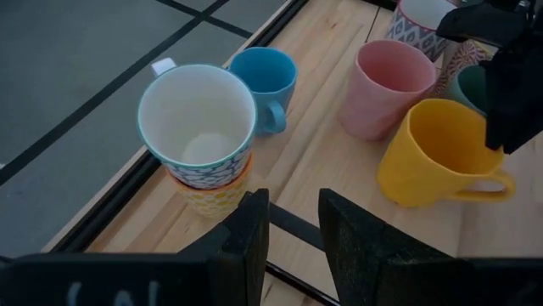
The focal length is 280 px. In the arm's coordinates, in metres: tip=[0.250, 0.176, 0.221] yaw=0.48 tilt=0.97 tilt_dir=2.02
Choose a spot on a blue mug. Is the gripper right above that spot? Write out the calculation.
Blue mug: pixel (265, 81)
Spot straight below the gripper: (275, 295)
Gap right in the image ≈ -0.017 m
Gap up in the image ≈ 0.262 m
Image right, in the arm's axes = (cos(yaw), sin(yaw)) = (cos(0.48), sin(0.48)) = (0.887, 0.462)
Image up, in the arm's axes = (-sin(yaw), cos(yaw)) = (-0.462, 0.887)
Move = gap right · image right + gap up · image up = -0.017 · (0.887, 0.462) + 0.262 · (-0.462, 0.887) = (-0.136, 0.225) m
Goal = tip + move = (0.250, 0.176) + (-0.136, 0.225) = (0.114, 0.401) m
Length of the move = √((-0.136)² + 0.225²) = 0.263 m
Lined up (within 0.02 m)? 0.263 ≥ 0.02, so no
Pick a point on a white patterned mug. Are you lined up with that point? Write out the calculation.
White patterned mug: pixel (197, 127)
Spot straight below the gripper: (275, 295)
Gap right in the image ≈ -0.076 m
Gap up in the image ≈ 0.118 m
Image right, in the arm's axes = (cos(yaw), sin(yaw)) = (cos(0.48), sin(0.48)) = (0.887, 0.462)
Image up, in the arm's axes = (-sin(yaw), cos(yaw)) = (-0.462, 0.887)
Move = gap right · image right + gap up · image up = -0.076 · (0.887, 0.462) + 0.118 · (-0.462, 0.887) = (-0.122, 0.070) m
Goal = tip + move = (0.250, 0.176) + (-0.122, 0.070) = (0.128, 0.246) m
Length of the move = √((-0.122)² + 0.070²) = 0.141 m
Lined up (within 0.02 m)? 0.141 ≥ 0.02, so no
